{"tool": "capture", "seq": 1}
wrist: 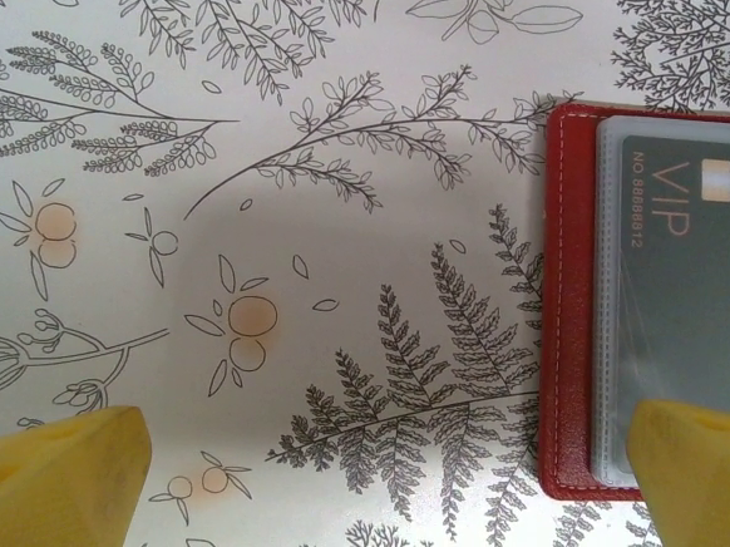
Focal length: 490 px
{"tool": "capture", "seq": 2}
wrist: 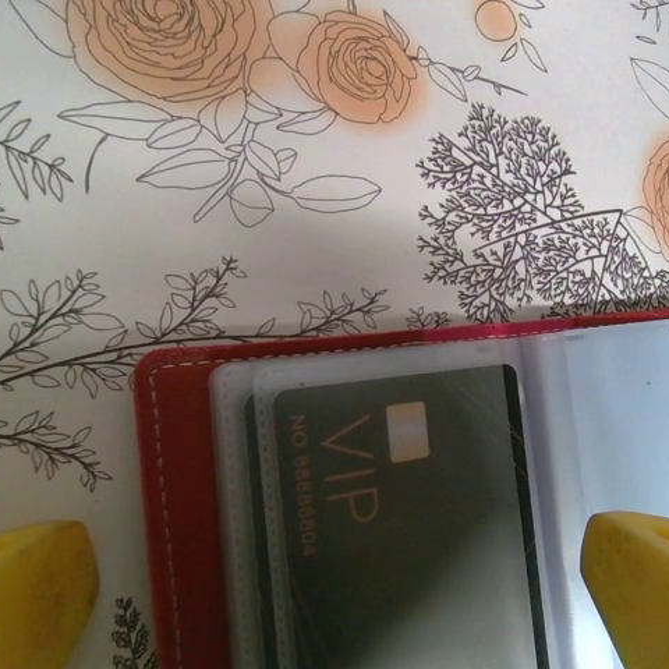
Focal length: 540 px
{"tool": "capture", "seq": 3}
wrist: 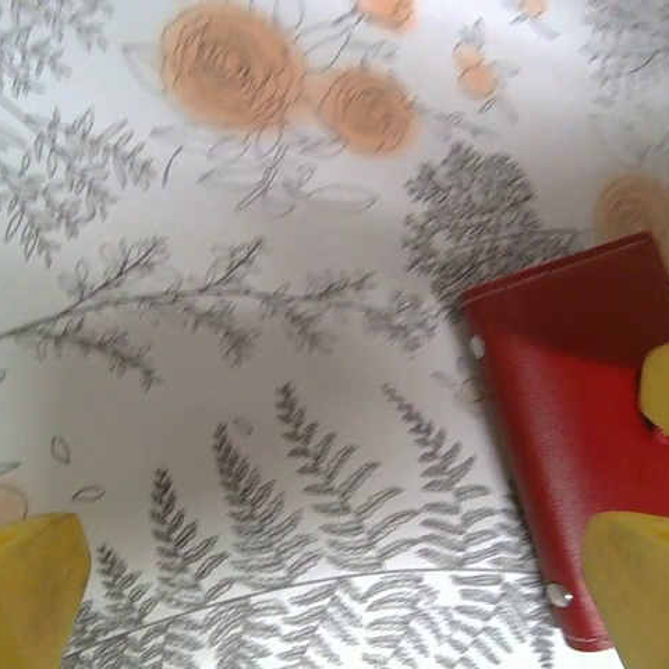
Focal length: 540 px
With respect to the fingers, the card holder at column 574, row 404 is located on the right.
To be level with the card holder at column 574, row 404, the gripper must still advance 57 millimeters.
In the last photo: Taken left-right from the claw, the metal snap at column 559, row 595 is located 58 millimeters to the right.
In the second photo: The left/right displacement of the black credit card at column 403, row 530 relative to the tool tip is 9 millimeters to the right.
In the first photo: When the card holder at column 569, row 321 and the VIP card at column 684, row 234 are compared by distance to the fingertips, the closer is the card holder.
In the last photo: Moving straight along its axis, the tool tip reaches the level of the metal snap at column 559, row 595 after 34 millimeters.
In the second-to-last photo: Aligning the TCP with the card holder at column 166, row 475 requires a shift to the left.
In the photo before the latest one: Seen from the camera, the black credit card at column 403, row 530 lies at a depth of 104 millimeters.
